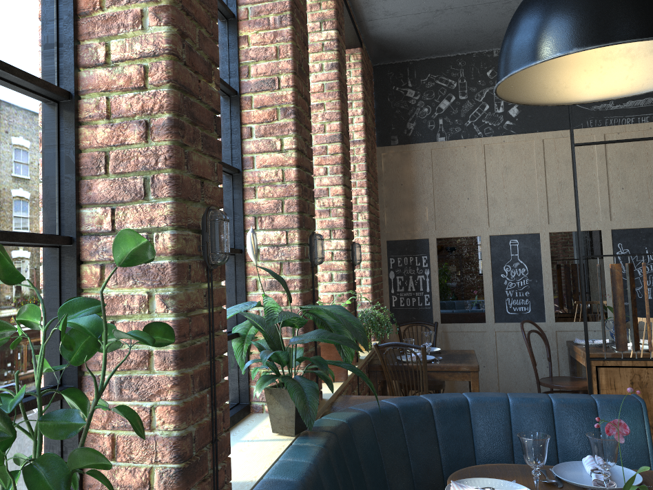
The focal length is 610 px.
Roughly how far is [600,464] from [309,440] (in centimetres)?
91

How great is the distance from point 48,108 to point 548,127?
4919 millimetres

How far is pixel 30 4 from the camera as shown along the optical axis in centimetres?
129

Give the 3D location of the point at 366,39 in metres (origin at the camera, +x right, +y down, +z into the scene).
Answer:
(0.33, -1.73, 5.12)

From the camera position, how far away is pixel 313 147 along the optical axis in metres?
3.77

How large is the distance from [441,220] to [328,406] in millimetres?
3144

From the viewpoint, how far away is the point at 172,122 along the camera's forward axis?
134cm

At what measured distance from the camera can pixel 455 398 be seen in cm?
275

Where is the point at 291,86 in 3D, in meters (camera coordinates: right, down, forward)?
(-0.15, -0.67, 2.55)

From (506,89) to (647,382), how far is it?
2.58m

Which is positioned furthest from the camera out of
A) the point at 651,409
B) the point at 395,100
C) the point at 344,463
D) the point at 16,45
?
the point at 395,100

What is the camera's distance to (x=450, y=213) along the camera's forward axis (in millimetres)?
5590

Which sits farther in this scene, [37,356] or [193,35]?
[193,35]

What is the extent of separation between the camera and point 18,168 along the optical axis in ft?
4.05

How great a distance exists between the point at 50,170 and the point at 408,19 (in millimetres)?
3984

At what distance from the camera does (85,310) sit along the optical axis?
3.17 ft

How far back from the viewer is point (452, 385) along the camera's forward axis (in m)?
5.54

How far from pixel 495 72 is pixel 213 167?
4.60m

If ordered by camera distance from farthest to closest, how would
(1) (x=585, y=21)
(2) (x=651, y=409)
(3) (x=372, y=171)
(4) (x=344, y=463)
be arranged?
(3) (x=372, y=171) > (2) (x=651, y=409) > (4) (x=344, y=463) > (1) (x=585, y=21)

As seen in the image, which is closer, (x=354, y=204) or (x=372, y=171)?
(x=354, y=204)

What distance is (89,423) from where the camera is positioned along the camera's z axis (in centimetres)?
97

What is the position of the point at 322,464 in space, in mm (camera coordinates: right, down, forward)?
(-12, 689, 1932)

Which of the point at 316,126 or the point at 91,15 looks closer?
the point at 91,15
